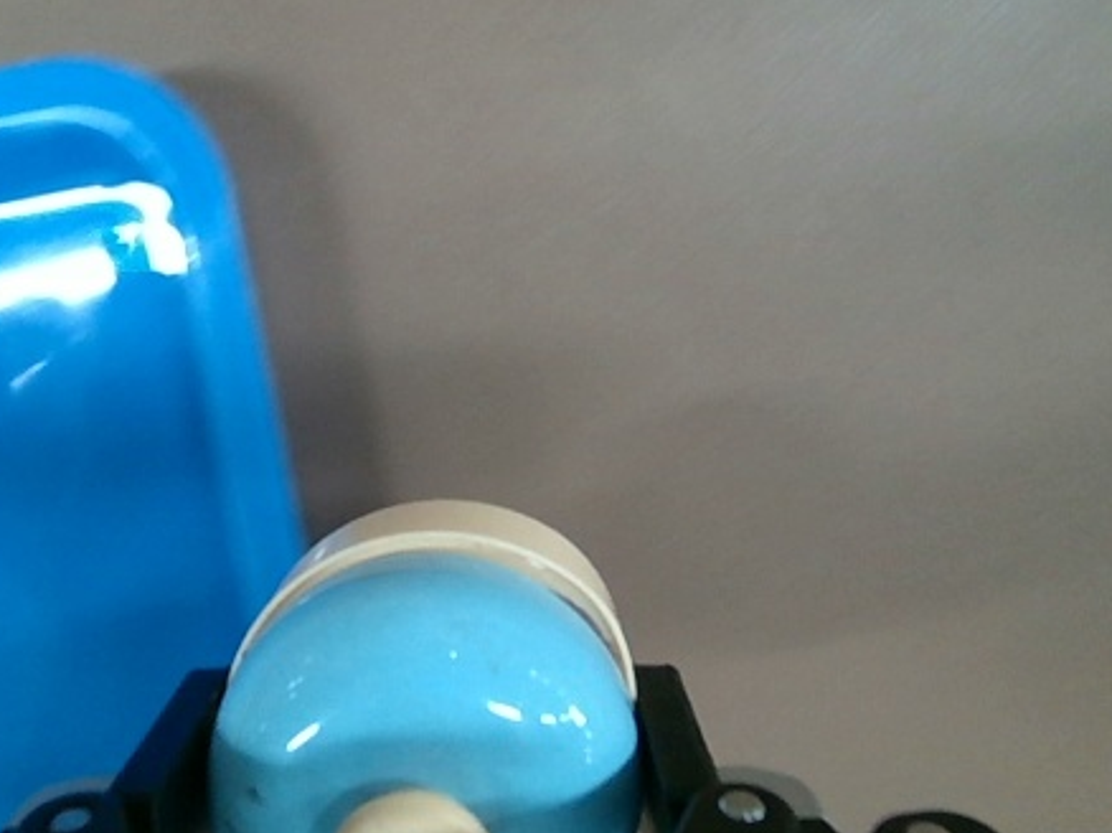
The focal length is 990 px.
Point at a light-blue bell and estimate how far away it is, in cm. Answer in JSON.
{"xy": [425, 778], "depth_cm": 11.7}
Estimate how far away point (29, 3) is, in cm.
24.4
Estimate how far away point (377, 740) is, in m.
0.118
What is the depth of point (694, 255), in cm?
24.0
